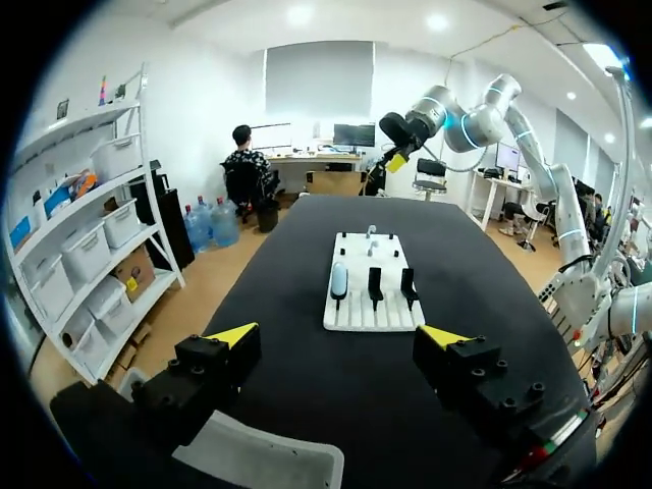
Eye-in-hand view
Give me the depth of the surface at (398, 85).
Approximately 213.6 cm
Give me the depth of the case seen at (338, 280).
Approximately 33.0 cm
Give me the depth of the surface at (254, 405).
Approximately 19.2 cm
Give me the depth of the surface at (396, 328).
Approximately 29.8 cm
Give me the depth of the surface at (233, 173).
Approximately 194.2 cm
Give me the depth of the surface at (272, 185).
Approximately 229.3 cm
